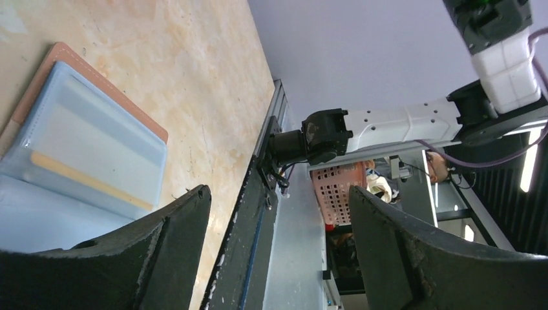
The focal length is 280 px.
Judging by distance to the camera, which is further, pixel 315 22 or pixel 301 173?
pixel 301 173

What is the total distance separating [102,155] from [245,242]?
23.8 cm

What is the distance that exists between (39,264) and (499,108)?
20.84 inches

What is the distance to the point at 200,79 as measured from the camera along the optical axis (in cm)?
33.6

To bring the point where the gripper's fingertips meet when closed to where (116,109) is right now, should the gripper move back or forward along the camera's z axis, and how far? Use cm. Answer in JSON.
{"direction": "forward", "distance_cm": 3.8}

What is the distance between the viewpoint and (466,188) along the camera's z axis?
17.334 ft

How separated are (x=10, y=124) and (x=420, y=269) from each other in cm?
18.4

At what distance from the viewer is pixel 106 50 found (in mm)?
202

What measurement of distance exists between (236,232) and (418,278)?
298mm

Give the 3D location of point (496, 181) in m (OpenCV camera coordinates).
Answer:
(3.477, 0.427, 4.400)

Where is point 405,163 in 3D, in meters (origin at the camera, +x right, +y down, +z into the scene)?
(0.495, 0.031, 1.086)

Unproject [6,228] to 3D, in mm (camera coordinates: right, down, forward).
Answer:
(-116, 31, 118)

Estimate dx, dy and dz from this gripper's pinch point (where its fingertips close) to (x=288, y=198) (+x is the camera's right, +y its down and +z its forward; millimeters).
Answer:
(22, 77, 467)

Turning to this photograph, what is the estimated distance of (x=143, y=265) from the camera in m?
0.075

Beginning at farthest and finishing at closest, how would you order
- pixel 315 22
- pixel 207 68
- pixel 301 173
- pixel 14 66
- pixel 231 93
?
1. pixel 301 173
2. pixel 315 22
3. pixel 231 93
4. pixel 207 68
5. pixel 14 66

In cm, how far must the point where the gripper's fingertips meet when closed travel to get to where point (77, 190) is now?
11.0

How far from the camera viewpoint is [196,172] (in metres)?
0.289

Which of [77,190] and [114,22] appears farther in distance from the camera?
[114,22]

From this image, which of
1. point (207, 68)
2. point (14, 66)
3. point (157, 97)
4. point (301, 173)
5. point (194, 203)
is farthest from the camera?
point (301, 173)

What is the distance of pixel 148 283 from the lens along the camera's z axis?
7.8 centimetres

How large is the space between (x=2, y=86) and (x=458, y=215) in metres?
6.217

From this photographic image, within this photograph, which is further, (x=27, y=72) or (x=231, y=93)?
(x=231, y=93)

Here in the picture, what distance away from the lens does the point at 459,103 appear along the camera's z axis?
0.461 meters

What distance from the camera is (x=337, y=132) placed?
1.576ft

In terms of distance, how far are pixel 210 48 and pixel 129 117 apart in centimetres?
22.3

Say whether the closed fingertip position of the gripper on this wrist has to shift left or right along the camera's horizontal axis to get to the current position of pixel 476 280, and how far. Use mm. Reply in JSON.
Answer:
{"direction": "right", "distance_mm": 38}

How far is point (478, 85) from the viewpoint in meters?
0.446
